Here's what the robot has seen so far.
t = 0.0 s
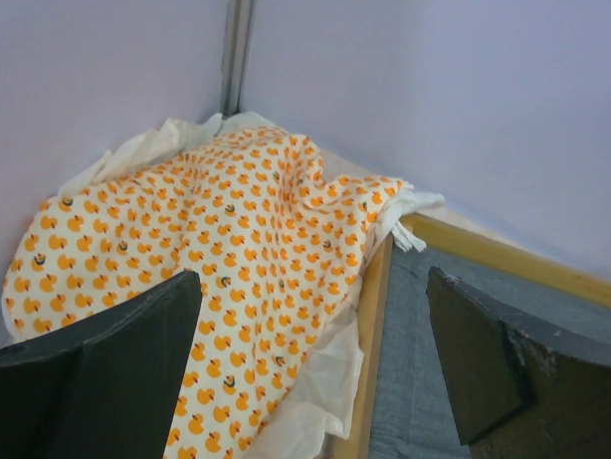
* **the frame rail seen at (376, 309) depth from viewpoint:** 41 centimeters.
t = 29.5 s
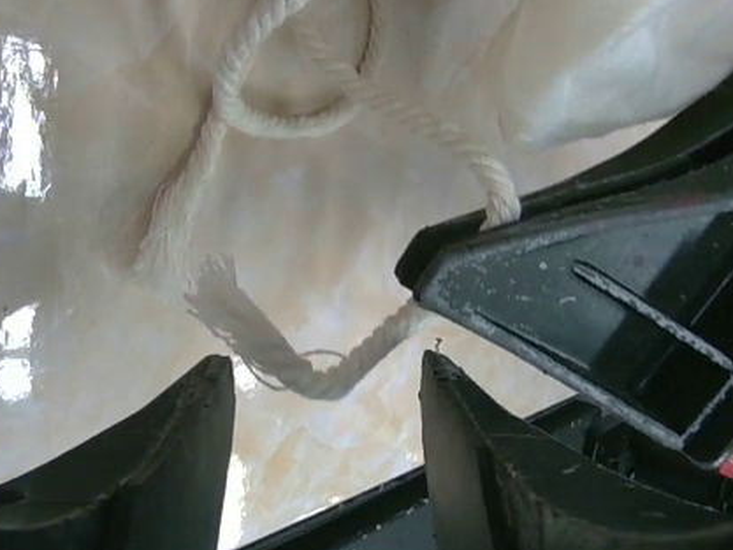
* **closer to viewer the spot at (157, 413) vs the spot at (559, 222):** The spot at (157, 413).
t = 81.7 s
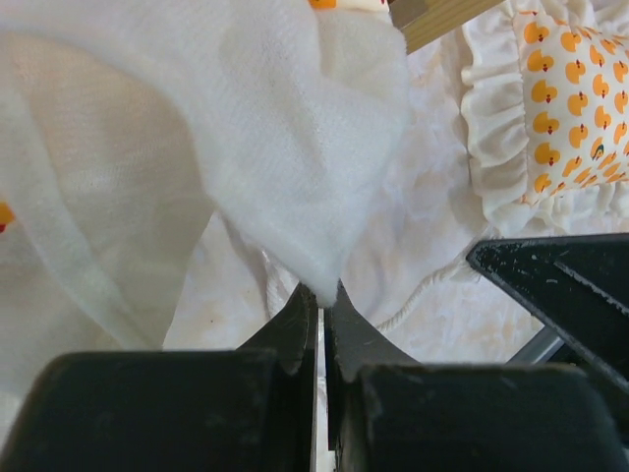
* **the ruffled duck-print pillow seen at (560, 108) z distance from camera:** 27 centimeters.
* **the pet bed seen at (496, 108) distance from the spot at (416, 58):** 7 centimeters.
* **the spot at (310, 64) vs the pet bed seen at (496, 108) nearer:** The spot at (310, 64).
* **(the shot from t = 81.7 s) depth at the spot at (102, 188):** 16 centimeters.
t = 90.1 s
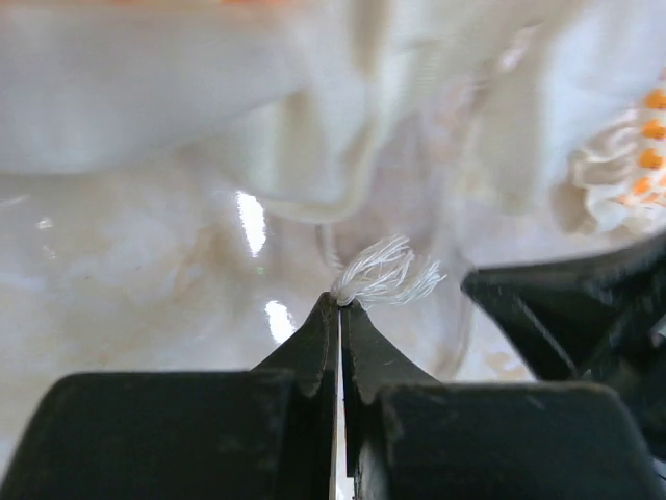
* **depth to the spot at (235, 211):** 18 centimeters.
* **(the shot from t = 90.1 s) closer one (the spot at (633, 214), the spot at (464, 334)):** The spot at (464, 334).
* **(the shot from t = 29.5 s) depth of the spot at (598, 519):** 6 centimeters.
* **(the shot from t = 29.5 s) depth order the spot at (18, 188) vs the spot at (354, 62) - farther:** The spot at (354, 62).
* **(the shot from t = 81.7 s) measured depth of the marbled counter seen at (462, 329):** 30 centimeters.
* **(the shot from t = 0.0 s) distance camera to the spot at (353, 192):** 48 centimeters.
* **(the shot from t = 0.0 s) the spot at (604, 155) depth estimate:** 54 centimeters.
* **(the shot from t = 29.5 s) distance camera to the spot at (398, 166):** 24 centimeters.
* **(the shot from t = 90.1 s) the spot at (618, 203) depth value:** 30 centimeters.
